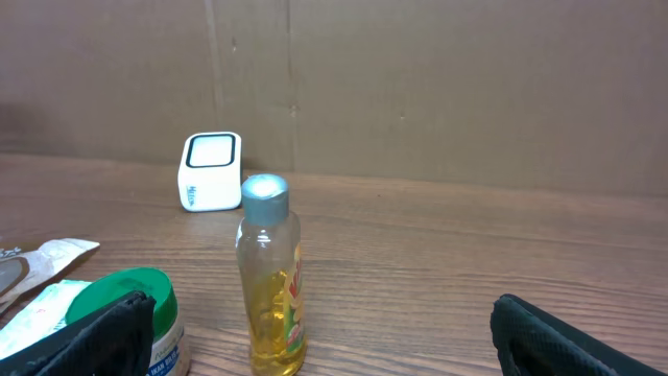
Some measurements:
In a horizontally flipped copy of this photo, which side of the yellow bottle at x=267, y=235 would the green-lidded jar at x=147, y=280 be on: right or left?
Answer: right
If a robot sorting these two by position mixed up its rule and ordered them right-to-left instead of left-to-right, which comes first, the yellow bottle at x=267, y=235 or the green-lidded jar?
Answer: the yellow bottle
